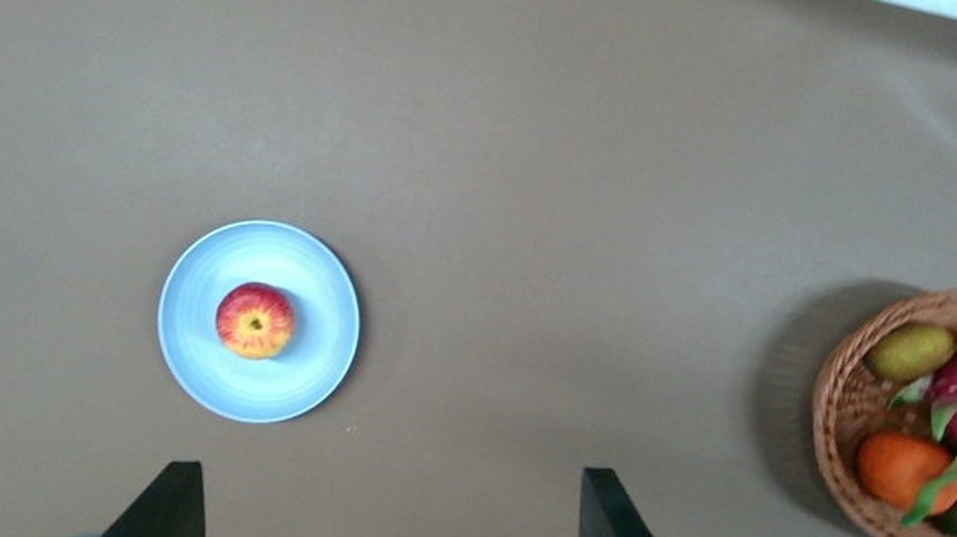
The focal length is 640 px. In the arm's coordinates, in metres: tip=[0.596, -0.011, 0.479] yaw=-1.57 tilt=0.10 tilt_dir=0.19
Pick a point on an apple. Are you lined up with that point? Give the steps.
Apple: pixel (253, 318)
Where the gripper would land: (434, 331)
Error right in the picture ≈ -0.161 m
Error up in the picture ≈ 0.021 m
Picture right, in the arm's axes = (cos(yaw), sin(yaw)) = (cos(-1.57), sin(-1.57)) = (0.001, -1.000)
Picture up, in the arm's axes = (-sin(yaw), cos(yaw)) = (1.000, 0.001)
Move = error right × picture right + error up × picture up = -0.161 × (0.001, -1.000) + 0.021 × (1.000, 0.001) = (0.021, 0.161) m
Goal = tip + move = (0.596, -0.011) + (0.021, 0.161) = (0.617, 0.150) m
Length of the move = √(0.021² + 0.161²) = 0.162 m
Lined up (within 0.02 m)? 0.162 ≥ 0.02, so no
